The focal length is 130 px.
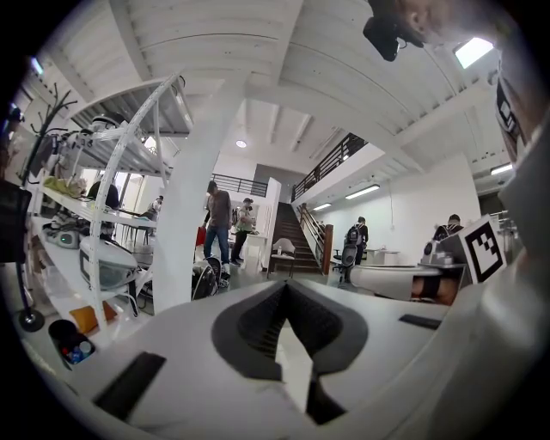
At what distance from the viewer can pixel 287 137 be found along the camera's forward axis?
543.5 centimetres

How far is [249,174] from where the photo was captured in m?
5.979

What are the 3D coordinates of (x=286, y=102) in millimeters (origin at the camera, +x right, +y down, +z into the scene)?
(57, -1262, 1146)

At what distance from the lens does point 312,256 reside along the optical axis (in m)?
3.259

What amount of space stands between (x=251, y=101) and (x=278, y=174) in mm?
3590

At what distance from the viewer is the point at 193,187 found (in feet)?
2.526

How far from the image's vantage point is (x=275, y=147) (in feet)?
20.626

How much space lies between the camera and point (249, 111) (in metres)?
3.997

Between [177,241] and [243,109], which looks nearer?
[177,241]

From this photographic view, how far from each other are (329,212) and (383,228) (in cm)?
252.0

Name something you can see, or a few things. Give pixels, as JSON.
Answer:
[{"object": "shelf rack", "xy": [100, 191]}, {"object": "white ceiling", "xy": [258, 51]}]

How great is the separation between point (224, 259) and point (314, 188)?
3329mm

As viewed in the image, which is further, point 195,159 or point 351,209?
point 351,209

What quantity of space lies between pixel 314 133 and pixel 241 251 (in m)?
5.311

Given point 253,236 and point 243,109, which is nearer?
point 253,236

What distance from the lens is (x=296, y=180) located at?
6.826m

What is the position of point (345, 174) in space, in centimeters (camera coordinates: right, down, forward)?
(142.7, -94.1, 262.2)

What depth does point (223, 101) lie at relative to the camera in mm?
841
